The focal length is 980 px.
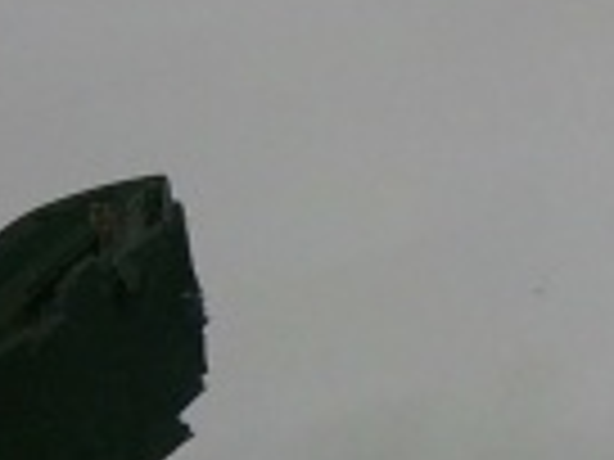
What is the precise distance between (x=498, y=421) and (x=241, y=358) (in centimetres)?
5.6

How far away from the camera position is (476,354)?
20.7cm

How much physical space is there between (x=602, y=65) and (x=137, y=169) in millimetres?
126

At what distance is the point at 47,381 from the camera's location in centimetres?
7.7

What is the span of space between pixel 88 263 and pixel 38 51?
0.755 feet

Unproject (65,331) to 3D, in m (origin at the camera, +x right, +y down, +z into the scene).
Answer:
(-0.017, 0.007, 0.078)

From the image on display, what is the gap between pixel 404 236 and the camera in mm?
232

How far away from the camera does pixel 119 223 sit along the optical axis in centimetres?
8.8

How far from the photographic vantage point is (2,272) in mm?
81

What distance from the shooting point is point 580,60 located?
0.871 feet

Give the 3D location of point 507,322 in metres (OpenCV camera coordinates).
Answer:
(0.044, 0.020, 0.210)

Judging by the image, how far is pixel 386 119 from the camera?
26.0cm

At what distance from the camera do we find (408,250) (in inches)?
9.00

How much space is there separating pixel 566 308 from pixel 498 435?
0.113ft

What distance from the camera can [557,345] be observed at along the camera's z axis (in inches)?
8.06

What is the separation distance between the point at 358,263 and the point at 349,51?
0.079 metres

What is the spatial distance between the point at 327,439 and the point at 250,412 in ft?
0.057

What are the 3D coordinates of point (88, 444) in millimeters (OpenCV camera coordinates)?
(-16, 16, 81)
